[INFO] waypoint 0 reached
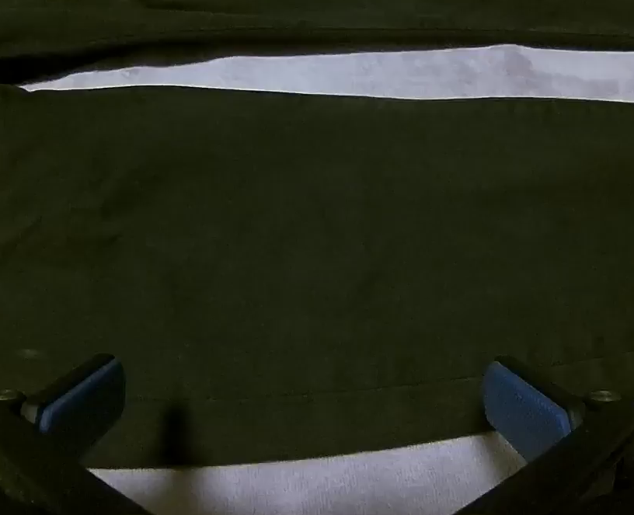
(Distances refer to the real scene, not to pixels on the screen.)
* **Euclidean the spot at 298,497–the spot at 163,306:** 8.7 centimetres
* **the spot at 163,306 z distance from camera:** 21.3 centimetres
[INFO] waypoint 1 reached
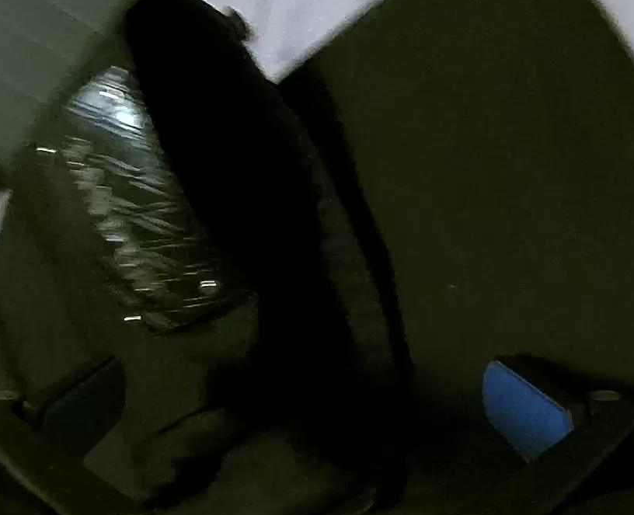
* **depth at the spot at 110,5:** 115.5 centimetres
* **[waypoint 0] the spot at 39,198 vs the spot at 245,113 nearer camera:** the spot at 39,198
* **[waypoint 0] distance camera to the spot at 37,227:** 23.6 centimetres
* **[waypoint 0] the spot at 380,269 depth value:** 22.8 centimetres
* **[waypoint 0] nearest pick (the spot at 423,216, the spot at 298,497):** the spot at 298,497
